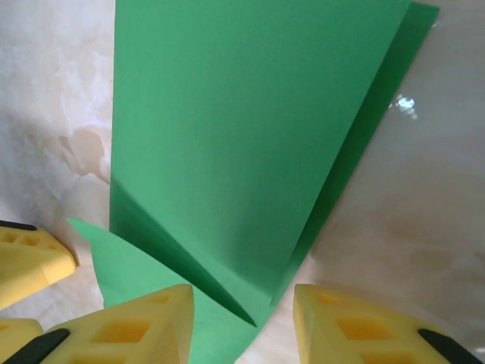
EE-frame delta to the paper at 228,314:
left: 0.007 m / down: 0.031 m / forward: 0.020 m
